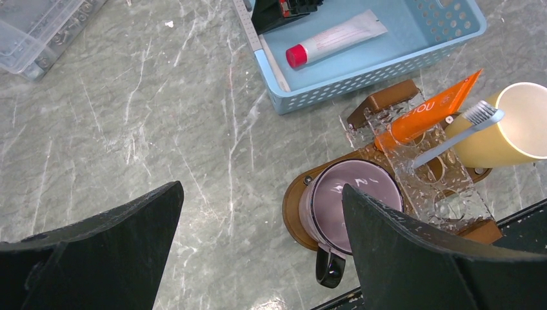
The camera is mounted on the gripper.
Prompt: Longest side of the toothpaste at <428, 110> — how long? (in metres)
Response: That's around 0.106 metres.

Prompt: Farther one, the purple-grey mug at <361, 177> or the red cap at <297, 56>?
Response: I'd go with the red cap.

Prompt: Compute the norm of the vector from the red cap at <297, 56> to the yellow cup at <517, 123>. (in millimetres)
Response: roughly 274 millimetres

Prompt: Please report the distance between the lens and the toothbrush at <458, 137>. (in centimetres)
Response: About 22.5 centimetres from the camera.

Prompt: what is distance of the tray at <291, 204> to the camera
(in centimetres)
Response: Approximately 33.7 centimetres.

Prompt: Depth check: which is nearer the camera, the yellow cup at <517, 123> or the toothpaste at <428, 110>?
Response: The toothpaste is closer to the camera.

